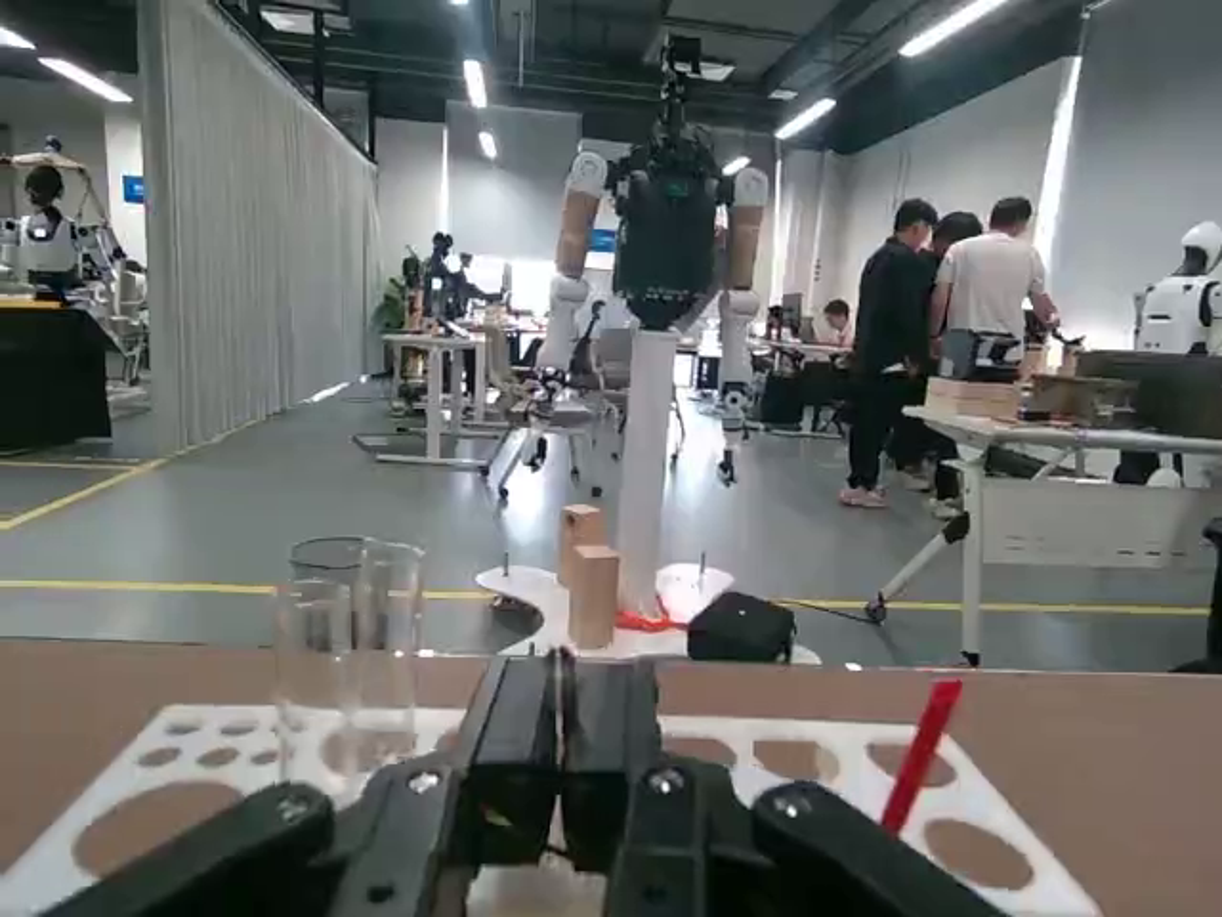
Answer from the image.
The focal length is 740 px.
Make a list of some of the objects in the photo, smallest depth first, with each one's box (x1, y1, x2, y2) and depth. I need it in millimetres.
humanoid robot: [538, 38, 769, 623], 1803 mm
wooden block: [569, 544, 621, 650], 1811 mm
black bag: [687, 592, 796, 663], 1823 mm
wooden box: [1029, 374, 1138, 430], 2115 mm
white desk: [905, 407, 1222, 663], 2151 mm
wooden box: [924, 378, 1022, 420], 2167 mm
wooden block: [558, 504, 607, 586], 2170 mm
humanoid robot: [1136, 222, 1222, 355], 3429 mm
white desk: [378, 332, 487, 472], 4150 mm
humanoid robot: [17, 164, 80, 298], 4650 mm
gray curtain: [139, 0, 380, 447], 5253 mm
white desk: [750, 338, 852, 439], 6476 mm
black bag: [760, 373, 806, 426], 6732 mm

